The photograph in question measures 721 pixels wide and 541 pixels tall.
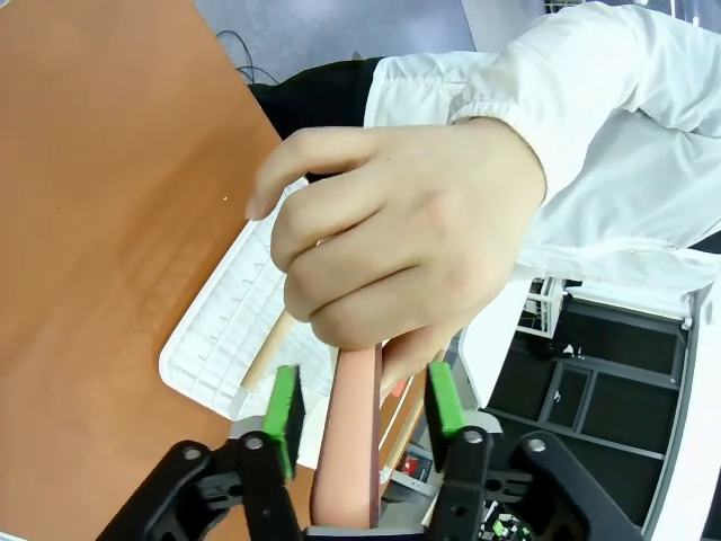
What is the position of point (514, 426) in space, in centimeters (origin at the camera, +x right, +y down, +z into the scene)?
(190.6, 184.9, 456.8)

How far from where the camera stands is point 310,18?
1484mm

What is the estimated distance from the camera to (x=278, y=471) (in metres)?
0.092

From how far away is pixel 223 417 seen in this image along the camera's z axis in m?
0.511

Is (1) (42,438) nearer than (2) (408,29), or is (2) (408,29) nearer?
(1) (42,438)

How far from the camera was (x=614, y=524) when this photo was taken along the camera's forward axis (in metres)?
0.065

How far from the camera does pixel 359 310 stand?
0.160 m

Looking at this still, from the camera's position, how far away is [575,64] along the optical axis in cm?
21.4

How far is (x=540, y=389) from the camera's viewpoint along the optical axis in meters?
4.699

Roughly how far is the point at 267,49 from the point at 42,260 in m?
1.368

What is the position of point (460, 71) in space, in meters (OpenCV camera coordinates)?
(0.150, -0.307, 0.547)

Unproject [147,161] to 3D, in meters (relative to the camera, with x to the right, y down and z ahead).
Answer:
(-0.216, -0.117, 0.366)

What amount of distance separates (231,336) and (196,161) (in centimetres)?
22.0

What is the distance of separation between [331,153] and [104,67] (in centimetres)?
30.2

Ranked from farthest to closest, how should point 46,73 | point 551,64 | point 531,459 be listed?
point 46,73 > point 551,64 > point 531,459

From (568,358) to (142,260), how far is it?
536.8cm

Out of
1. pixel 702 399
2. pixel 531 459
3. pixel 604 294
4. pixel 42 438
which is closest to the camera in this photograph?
pixel 531 459

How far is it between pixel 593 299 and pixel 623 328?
59.1cm

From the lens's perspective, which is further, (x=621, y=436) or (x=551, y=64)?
(x=621, y=436)

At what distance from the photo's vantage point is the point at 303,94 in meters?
0.702

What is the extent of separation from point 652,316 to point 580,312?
1051mm

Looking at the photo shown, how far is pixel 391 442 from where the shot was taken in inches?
37.52

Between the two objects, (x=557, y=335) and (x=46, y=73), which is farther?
(x=557, y=335)
